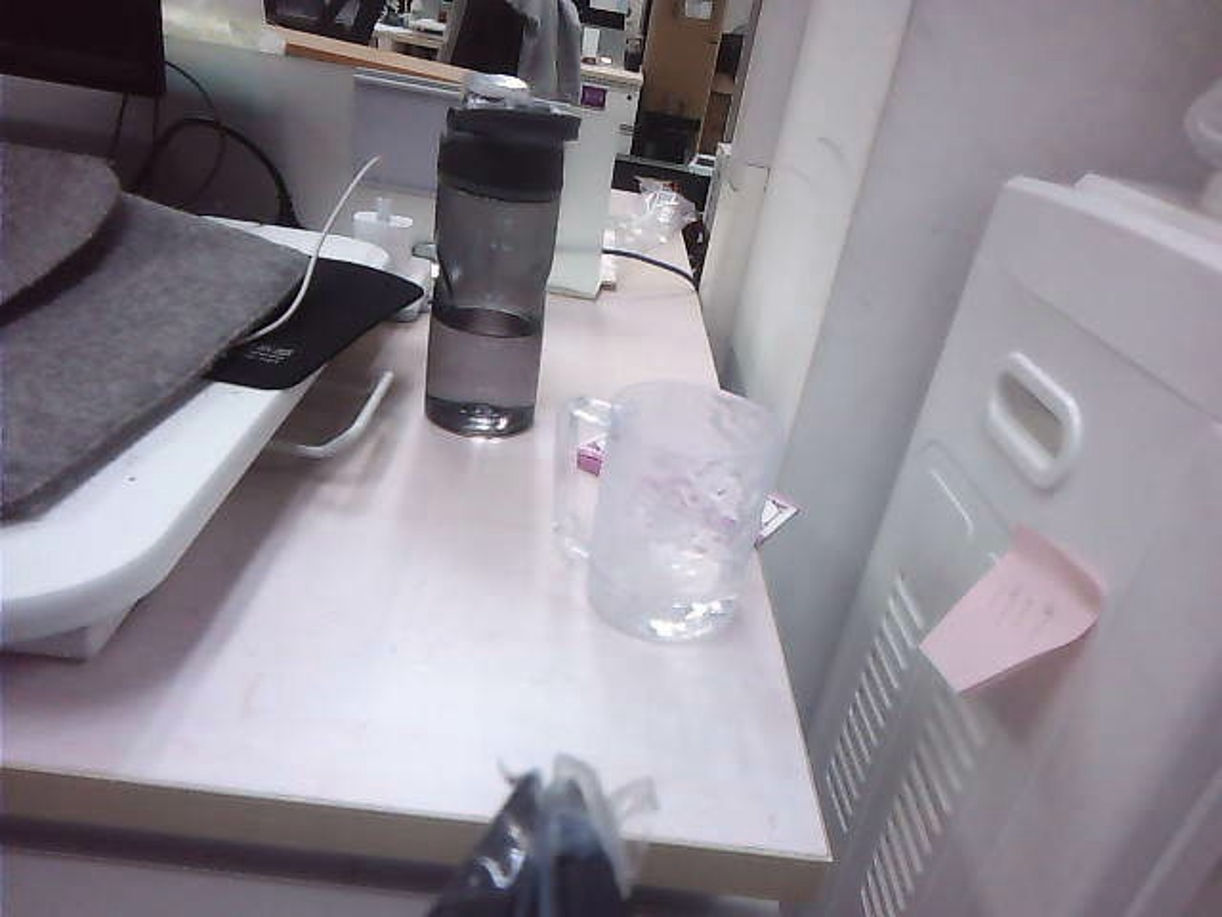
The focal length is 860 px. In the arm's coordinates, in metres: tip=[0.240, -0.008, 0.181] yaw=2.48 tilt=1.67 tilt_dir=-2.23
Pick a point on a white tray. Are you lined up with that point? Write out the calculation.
White tray: pixel (119, 526)
Spot straight below the gripper: below the image
Gap right in the image: about -0.170 m
Gap up in the image: about 0.207 m
Image right, in the arm's axes = (cos(yaw), sin(yaw)) = (cos(2.48), sin(2.48)) = (-0.789, 0.614)
Image up, in the arm's axes = (-sin(yaw), cos(yaw)) = (-0.614, -0.789)
Move = gap right * image right + gap up * image up = -0.170 * (-0.789, 0.614) + 0.207 * (-0.614, -0.789) = (0.007, -0.268) m
New position = tip + move = (0.240, -0.008) + (0.007, -0.268) = (0.247, -0.276) m
Distance to move = sqrt(0.007^2 + (-0.268)^2) = 0.268 m
Lined up (within 0.02 m)? 0.268 >= 0.02, so no
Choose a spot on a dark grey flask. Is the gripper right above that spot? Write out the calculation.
Dark grey flask: pixel (491, 268)
Spot straight below the gripper: below the image
Gap right in the image: about -0.071 m
Gap up in the image: about 0.436 m
Image right, in the arm's axes = (cos(yaw), sin(yaw)) = (cos(2.48), sin(2.48)) = (-0.789, 0.614)
Image up, in the arm's axes = (-sin(yaw), cos(yaw)) = (-0.614, -0.789)
Move = gap right * image right + gap up * image up = -0.071 * (-0.789, 0.614) + 0.436 * (-0.614, -0.789) = (-0.212, -0.388) m
New position = tip + move = (0.240, -0.008) + (-0.212, -0.388) = (0.028, -0.396) m
Distance to move = sqrt((-0.212)^2 + (-0.388)^2) = 0.442 m
Lined up (within 0.02 m)? 0.442 >= 0.02, so no
